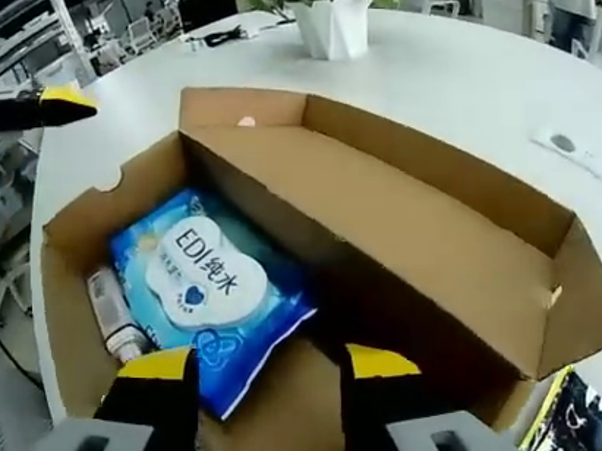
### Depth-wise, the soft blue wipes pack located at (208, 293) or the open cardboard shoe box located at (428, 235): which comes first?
The open cardboard shoe box

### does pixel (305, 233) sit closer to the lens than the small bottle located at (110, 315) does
Yes

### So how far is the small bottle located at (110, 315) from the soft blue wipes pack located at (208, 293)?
~8.4 cm

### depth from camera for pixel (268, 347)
~16.5 cm

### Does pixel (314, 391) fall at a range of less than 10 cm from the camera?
No

